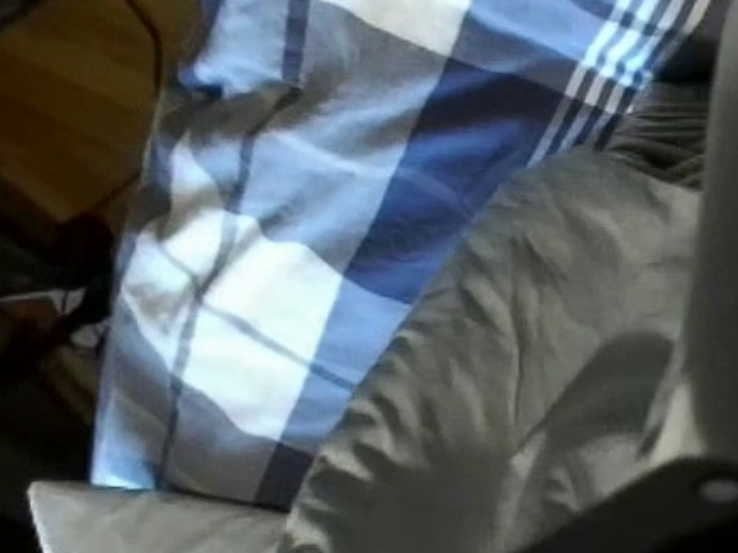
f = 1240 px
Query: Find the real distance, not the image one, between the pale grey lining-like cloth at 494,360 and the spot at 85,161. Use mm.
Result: around 1411 mm
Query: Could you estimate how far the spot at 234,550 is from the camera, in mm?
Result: around 833 mm
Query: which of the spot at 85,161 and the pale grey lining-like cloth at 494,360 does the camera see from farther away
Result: the spot at 85,161
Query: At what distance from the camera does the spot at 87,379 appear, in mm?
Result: around 1931 mm
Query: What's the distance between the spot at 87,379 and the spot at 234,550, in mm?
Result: around 1140 mm
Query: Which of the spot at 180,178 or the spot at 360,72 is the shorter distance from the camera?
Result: the spot at 360,72
